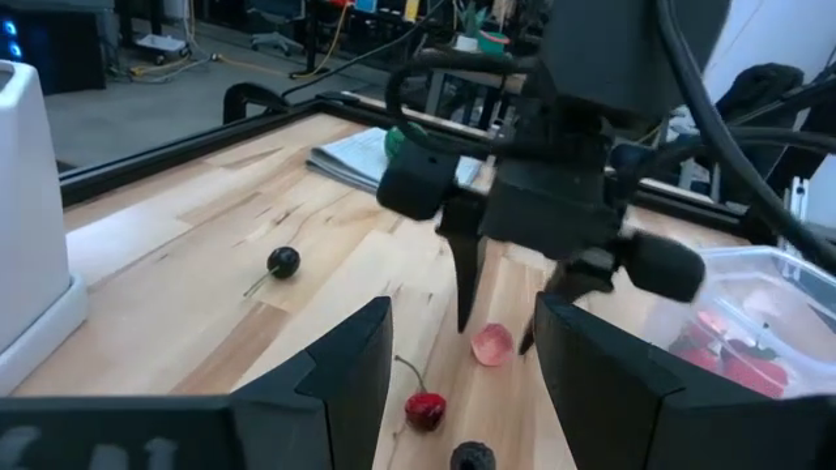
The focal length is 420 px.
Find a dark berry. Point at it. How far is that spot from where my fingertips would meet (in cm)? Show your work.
Where the fingertips would meet: at (461, 313), depth ≈ 11.0 cm
Dark berry: at (282, 260), depth ≈ 32.4 cm
Forward = object depth - fingertip depth = 32.4 - 11.0 = 21.4 cm
Right of the fingertips ≈ -11.7 cm
Down from the fingertips ≈ -0.3 cm
Total distance = sqrt(forward^2 + right^2 + down^2) = sqrt(21.4^2 + (-11.7)^2 + (-0.3)^2) = 24.4 cm
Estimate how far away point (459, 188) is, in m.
0.266
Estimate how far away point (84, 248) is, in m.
0.312
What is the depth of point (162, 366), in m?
0.242
